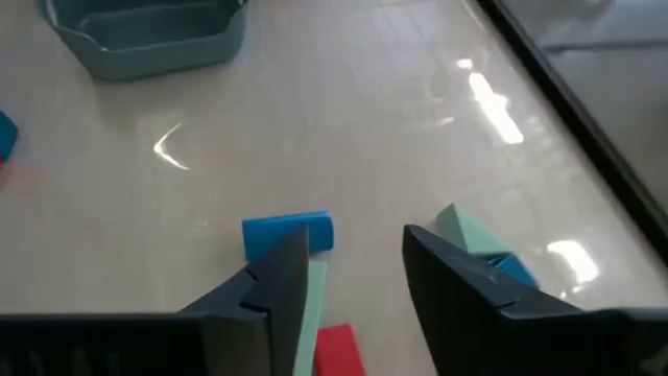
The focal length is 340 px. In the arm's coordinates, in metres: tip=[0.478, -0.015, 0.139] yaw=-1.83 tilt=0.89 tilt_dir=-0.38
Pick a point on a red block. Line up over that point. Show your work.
Red block: at (339, 350)
Going straight down, the gripper lands at: (316, 315)
Gap right in the picture ≈ 0.014 m
Gap up in the picture ≈ -0.022 m
Picture right, in the arm's axes = (cos(yaw), sin(yaw)) = (cos(-1.83), sin(-1.83)) = (-0.256, -0.967)
Picture up, in the arm's axes = (-sin(yaw), cos(yaw)) = (0.967, -0.256)
Move = gap right * picture right + gap up * picture up = 0.014 * (-0.256, -0.967) + (-0.022) * (0.967, -0.256) = (-0.025, -0.008) m
Target = tip + move = (0.478, -0.015) + (-0.025, -0.008) = (0.453, -0.023) m
Distance to move = sqrt((-0.025)^2 + (-0.008)^2) = 0.026 m
Lined up to begin with (within 0.02 m)? 0.026 >= 0.02, so no
